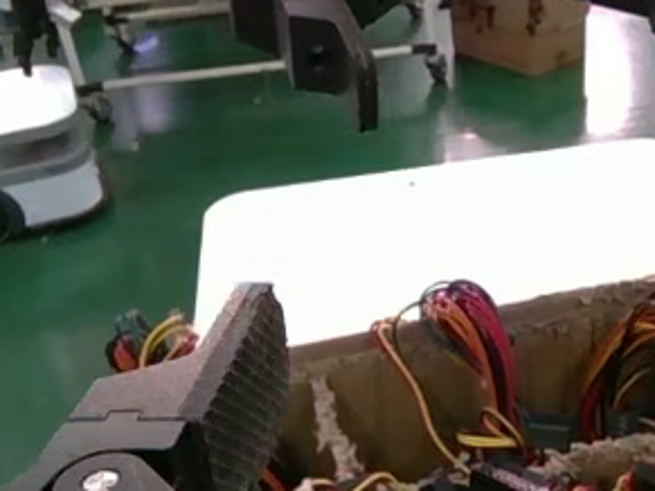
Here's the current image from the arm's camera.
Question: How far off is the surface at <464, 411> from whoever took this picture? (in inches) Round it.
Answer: ~19 inches

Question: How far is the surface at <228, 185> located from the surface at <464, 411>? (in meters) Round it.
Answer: ~2.35 meters

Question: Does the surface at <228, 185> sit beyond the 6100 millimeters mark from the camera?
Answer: no

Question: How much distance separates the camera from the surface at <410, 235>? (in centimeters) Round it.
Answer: ~109 centimeters

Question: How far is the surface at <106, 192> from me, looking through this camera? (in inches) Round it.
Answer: ~113 inches

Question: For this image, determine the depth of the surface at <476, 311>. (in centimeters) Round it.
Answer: ~46 centimeters

